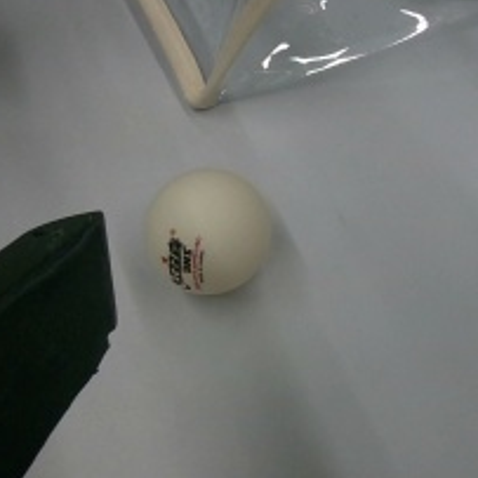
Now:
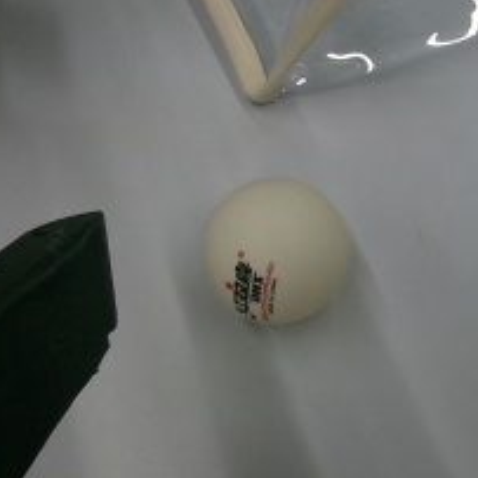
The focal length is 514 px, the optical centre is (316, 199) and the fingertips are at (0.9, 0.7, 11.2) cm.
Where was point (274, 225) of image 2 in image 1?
[201, 207]
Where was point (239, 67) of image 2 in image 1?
[181, 77]
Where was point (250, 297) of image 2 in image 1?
[183, 269]
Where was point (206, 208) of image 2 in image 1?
[149, 199]
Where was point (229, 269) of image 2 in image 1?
[164, 245]
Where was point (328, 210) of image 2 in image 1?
[254, 195]
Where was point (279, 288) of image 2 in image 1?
[206, 259]
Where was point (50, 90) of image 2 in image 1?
[8, 105]
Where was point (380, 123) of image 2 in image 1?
[308, 123]
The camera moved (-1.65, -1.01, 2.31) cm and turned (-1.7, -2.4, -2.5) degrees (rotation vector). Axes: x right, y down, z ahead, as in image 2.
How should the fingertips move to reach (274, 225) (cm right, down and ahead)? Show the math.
Match in image 1: (201, 207)
Lens distortion: small
Without the rotation = (201, 207) rotated by (1.7, 2.4, 2.5) degrees = (223, 187)
Shift in x = 223 - 274 = -51 px
Pixels from centre = 223 - 316 = -93 px
Depth = (focal length * move right - pixels from centre * move ahead) / shift = (514 * (-1.65) - (-93) * 2.31) / (-51) = (-848.1 - (-214.83)) / (-51) = -633.27 / (-51) = 12.4 cm
Right of the camera = (x - centre x) * depth / focal length = (274 - 316) * 12.4 / 514 = -1.0 cm
Down from the camera = (y - centre y) * depth / focal length = (225 - 199) * 12.4 / 514 = 0.6 cm
Offset = (right, down, depth) - fingertips = (-1.0, 0.6, 12.4) - (0.9, 0.7, 11.2) = (-1.9, -0.1, 1.2) cm
Would the fingertips close on that exact spot? maybe
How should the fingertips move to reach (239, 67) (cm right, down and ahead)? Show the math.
Match in image 1: (181, 77)
Lens distortion: small
Without the rotation = (181, 77) rotated by (1.7, 2.4, 2.5) degrees = (209, 57)
Shift in x = 209 - 239 = -30 px
Pixels from centre = 209 - 316 = -107 px
Depth = (focal length * move right - pixels from centre * move ahead) / shift = (514 * (-1.65) - (-107) * 2.31) / (-30) = (-848.1 - (-247.17)) / (-30) = -600.93 / (-30) = 20.0 cm
Right of the camera = (x - centre x) * depth / focal length = (239 - 316) * 20.0 / 514 = -3.0 cm
Down from the camera = (y - centre y) * depth / focal length = (67 - 199) * 20.0 / 514 = -5.1 cm
Offset = (right, down, depth) - fingertips = (-3.0, -5.1, 20.0) - (0.9, 0.7, 11.2) = (-3.9, -5.8, 8.8) cm
Would the fingertips close on that exact spot? no
